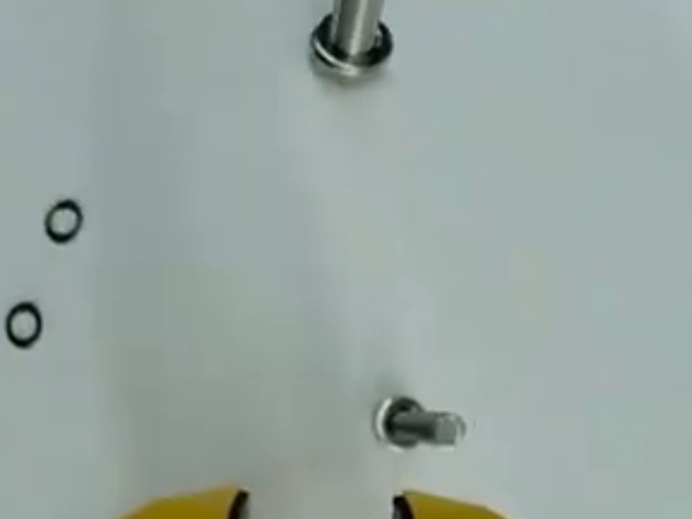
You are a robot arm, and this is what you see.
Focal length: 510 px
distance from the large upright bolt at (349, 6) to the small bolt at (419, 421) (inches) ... 6.1
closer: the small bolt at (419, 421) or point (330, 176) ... small bolt at (419, 421)
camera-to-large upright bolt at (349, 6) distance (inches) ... 7.1
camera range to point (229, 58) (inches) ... 8.6
